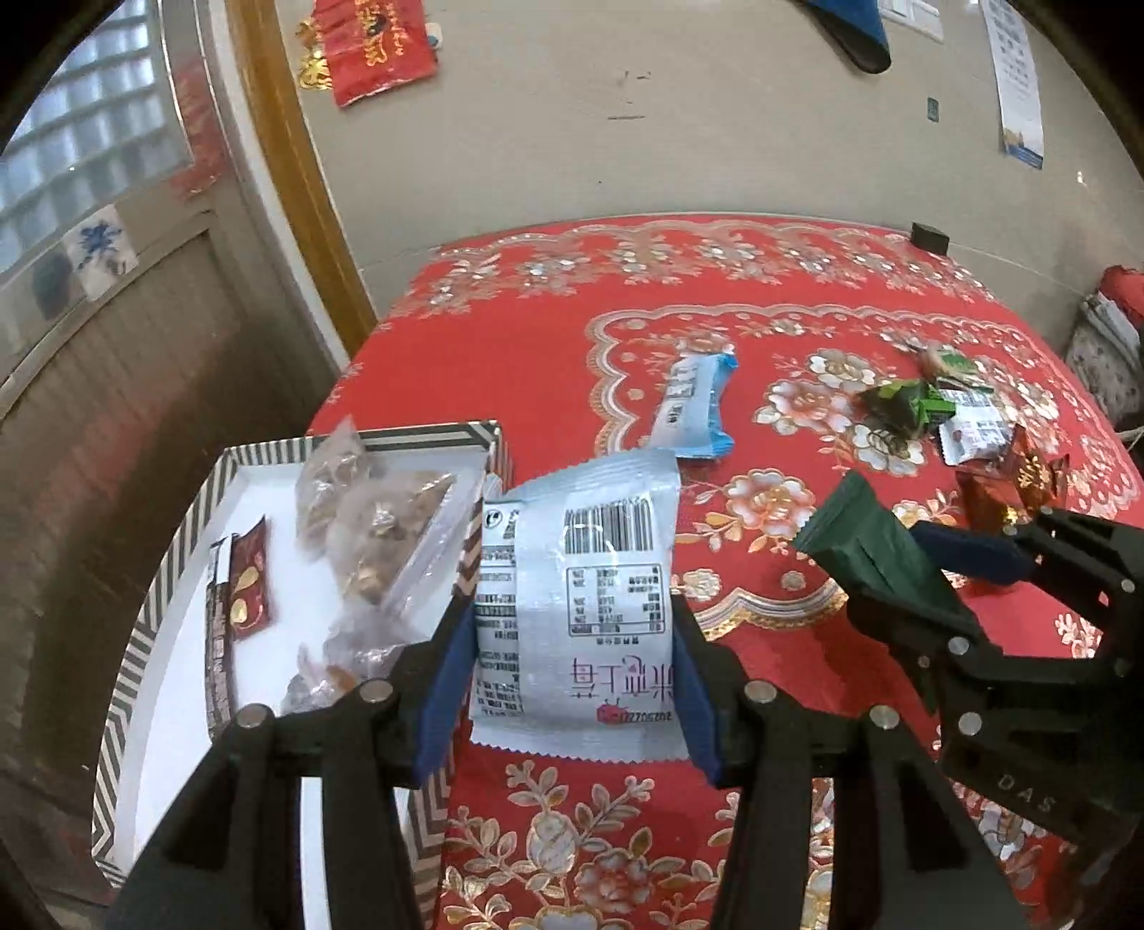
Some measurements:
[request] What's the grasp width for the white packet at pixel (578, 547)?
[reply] 4.9 cm
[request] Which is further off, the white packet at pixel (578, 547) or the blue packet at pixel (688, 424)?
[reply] the blue packet
